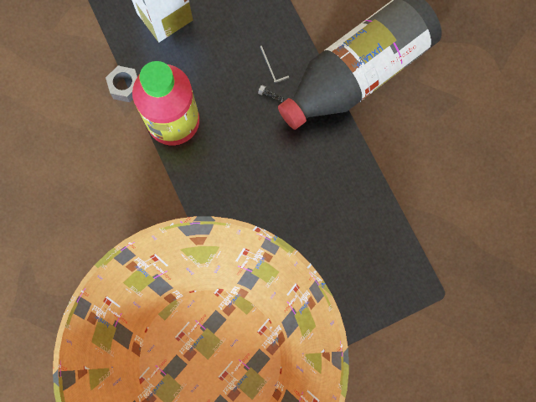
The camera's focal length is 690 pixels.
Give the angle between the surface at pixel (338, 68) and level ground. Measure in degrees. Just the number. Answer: 0
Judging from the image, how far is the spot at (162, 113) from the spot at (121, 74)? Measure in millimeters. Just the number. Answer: 118
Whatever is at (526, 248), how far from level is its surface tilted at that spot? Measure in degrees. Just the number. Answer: 0
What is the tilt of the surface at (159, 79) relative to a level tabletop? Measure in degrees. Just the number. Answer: 0
